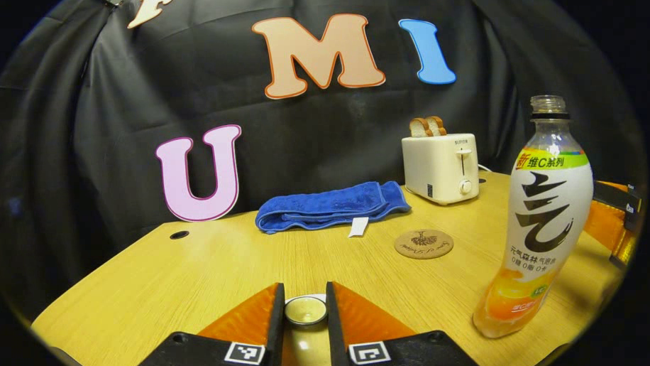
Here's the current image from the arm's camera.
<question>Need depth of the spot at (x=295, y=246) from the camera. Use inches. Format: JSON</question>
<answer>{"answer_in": 15.6}</answer>
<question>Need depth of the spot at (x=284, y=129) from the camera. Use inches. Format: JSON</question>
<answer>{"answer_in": 26.9}</answer>
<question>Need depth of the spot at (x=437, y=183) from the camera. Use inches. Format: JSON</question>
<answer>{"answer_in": 19.8}</answer>
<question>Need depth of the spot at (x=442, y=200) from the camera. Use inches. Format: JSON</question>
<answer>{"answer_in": 19.4}</answer>
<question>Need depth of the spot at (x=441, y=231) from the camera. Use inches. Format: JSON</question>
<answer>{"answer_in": 14.6}</answer>
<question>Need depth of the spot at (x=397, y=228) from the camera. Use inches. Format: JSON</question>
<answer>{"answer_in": 16.6}</answer>
